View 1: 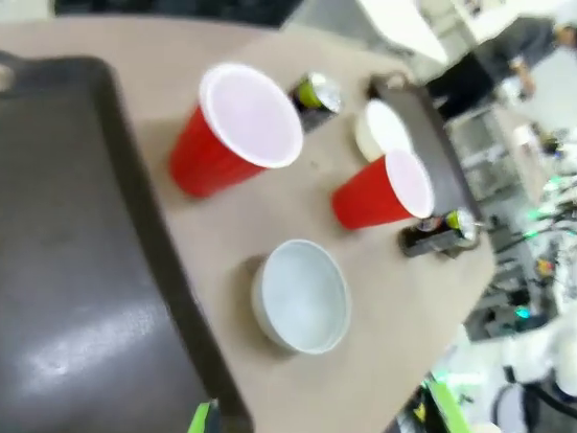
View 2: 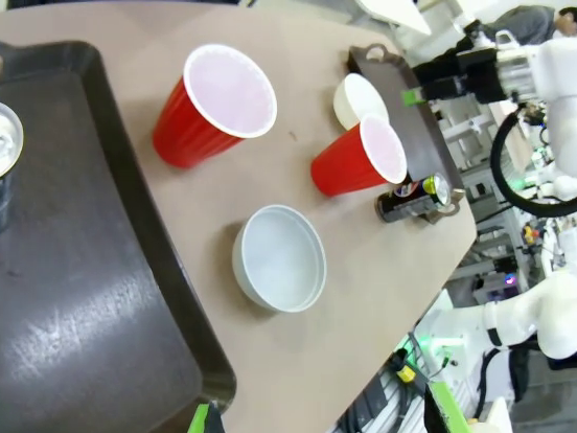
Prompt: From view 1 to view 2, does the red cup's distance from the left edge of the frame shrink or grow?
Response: shrink

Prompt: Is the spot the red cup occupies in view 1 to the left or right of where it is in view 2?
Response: right

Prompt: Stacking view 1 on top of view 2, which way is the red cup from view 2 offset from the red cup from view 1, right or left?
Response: left

